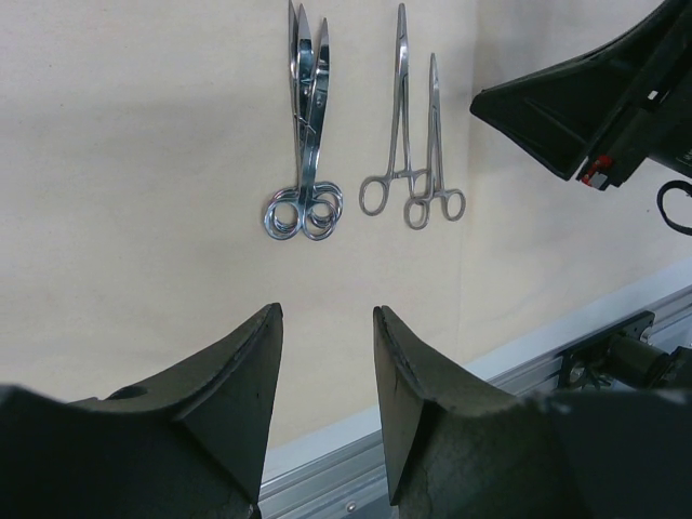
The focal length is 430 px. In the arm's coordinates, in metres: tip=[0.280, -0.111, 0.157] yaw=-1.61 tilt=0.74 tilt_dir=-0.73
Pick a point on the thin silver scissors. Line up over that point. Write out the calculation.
Thin silver scissors: at (385, 178)
Where the gripper would land: (226, 226)
Gap right in the image: about 0.118 m
Gap up in the image: about 0.022 m
Image right, in the arm's axes = (cos(yaw), sin(yaw)) = (cos(-1.61), sin(-1.61)) = (-0.039, -0.999)
Image up, in the arm's axes = (-sin(yaw), cos(yaw)) = (0.999, -0.039)
Move = gap right * image right + gap up * image up = 0.118 * (-0.039, -0.999) + 0.022 * (0.999, -0.039) = (0.017, -0.119) m
Goal = tip + move = (0.280, -0.111) + (0.017, -0.119) = (0.297, -0.230) m
Length of the move = sqrt(0.017^2 + (-0.119)^2) = 0.120 m
Lined up already (within 0.02 m)? 0.120 >= 0.02, so no
